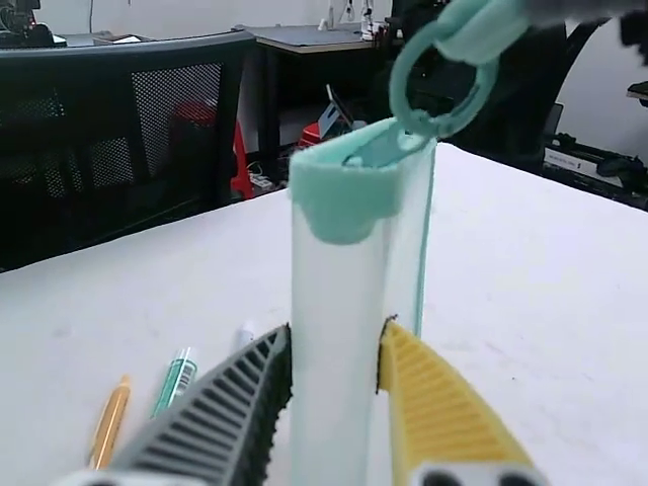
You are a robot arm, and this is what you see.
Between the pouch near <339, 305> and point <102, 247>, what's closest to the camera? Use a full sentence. Of the pouch near <339, 305> and point <102, 247>, the one in front from the camera's view is the pouch near <339, 305>.
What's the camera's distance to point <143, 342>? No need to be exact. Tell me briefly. The depth of point <143, 342> is 36 centimetres.
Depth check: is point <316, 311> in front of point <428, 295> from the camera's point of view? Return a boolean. true
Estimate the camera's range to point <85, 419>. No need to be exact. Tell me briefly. Point <85, 419> sits 30 centimetres from the camera.
